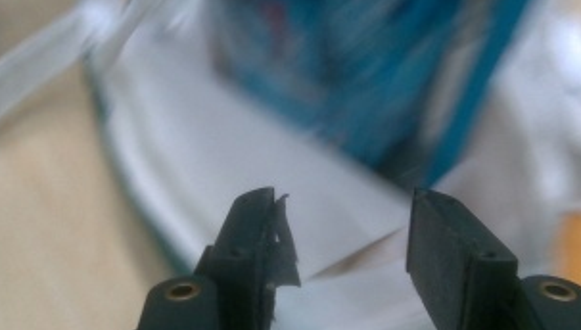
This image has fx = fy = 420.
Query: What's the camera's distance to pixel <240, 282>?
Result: From the lens, pixel <240, 282> is about 72 millimetres away.
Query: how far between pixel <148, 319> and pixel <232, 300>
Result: The Euclidean distance from pixel <148, 319> to pixel <232, 300> measures 16 millimetres.
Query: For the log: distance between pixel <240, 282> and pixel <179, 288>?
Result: The real-world distance between pixel <240, 282> and pixel <179, 288> is approximately 10 millimetres.
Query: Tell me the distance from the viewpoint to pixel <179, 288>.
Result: The range from the camera to pixel <179, 288> is 67 millimetres.
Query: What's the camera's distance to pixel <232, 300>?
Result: The range from the camera to pixel <232, 300> is 72 millimetres.
